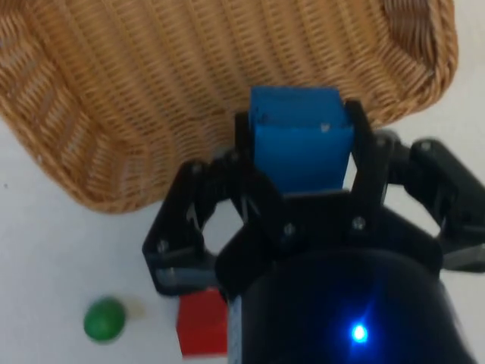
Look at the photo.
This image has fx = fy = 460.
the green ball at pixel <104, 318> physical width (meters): 0.039
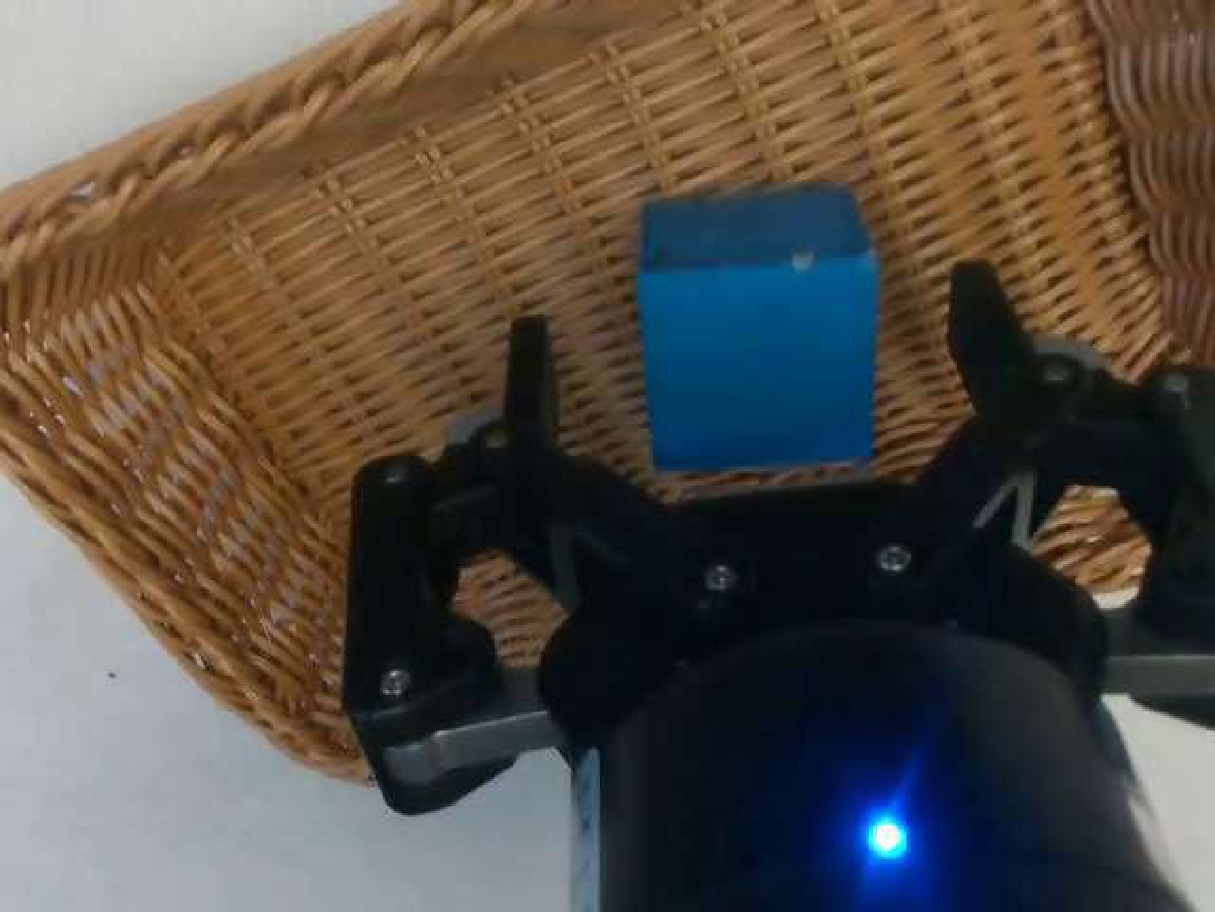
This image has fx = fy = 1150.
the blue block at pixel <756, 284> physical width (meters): 0.049
